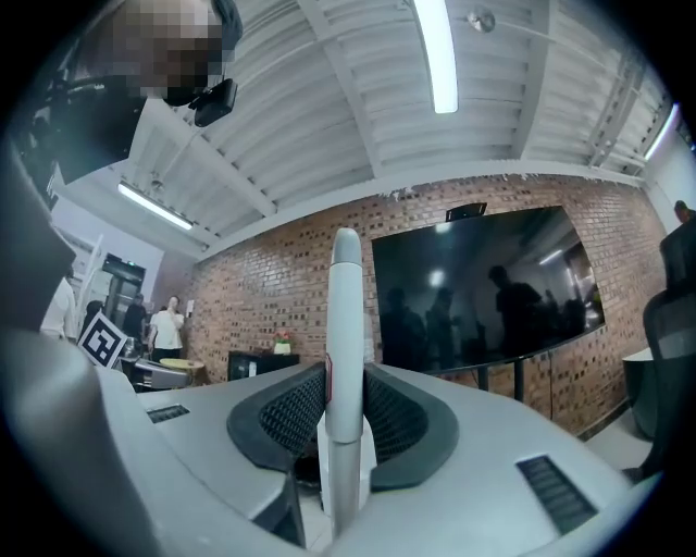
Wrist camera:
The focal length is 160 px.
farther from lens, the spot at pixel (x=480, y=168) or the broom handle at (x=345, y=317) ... the spot at pixel (x=480, y=168)
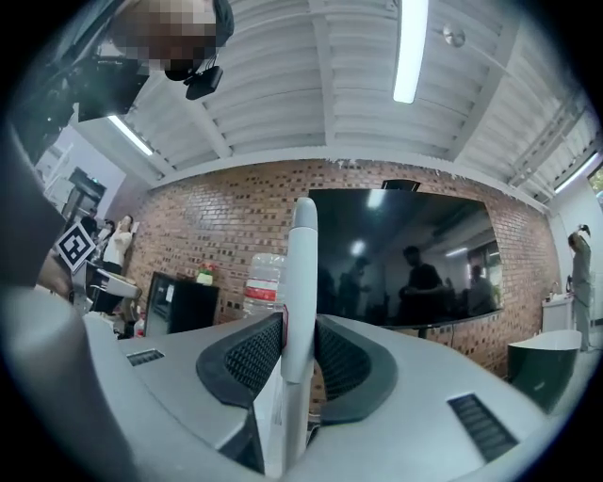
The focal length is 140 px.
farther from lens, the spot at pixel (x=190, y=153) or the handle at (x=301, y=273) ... the spot at pixel (x=190, y=153)
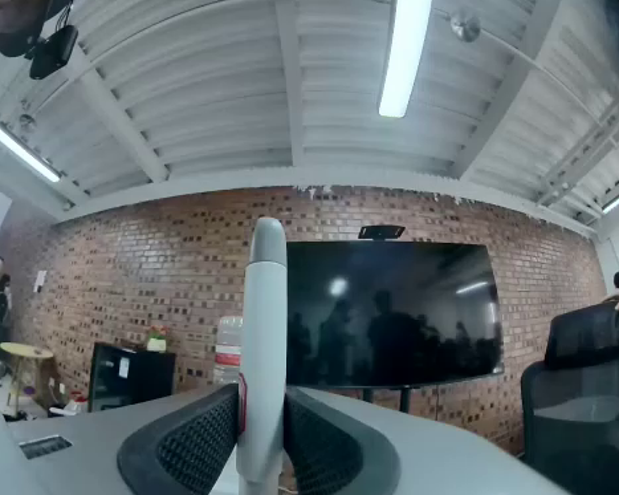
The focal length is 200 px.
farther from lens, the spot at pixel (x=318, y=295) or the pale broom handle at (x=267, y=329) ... the spot at pixel (x=318, y=295)
